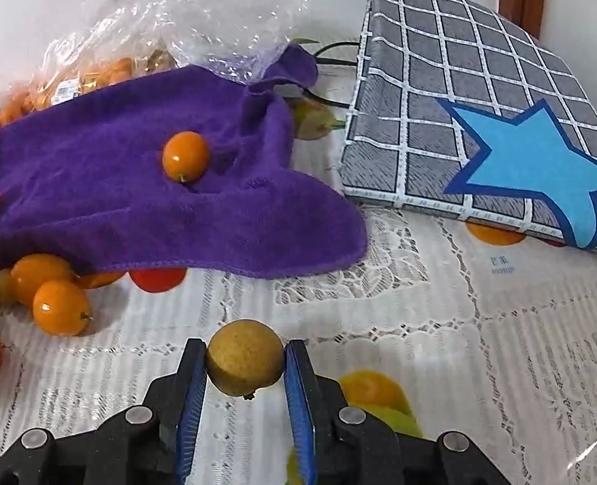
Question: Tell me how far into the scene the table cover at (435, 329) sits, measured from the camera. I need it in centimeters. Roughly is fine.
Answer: Depth: 15 centimeters.

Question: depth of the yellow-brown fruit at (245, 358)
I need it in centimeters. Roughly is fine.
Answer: Depth: 10 centimeters.

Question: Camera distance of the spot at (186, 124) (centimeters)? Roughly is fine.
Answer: Maybe 27 centimeters.

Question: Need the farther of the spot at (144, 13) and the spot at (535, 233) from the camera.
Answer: I'd go with the spot at (144, 13).

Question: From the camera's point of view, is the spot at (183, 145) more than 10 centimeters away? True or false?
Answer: true

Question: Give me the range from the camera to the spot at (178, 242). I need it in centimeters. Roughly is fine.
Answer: Close to 17 centimeters.

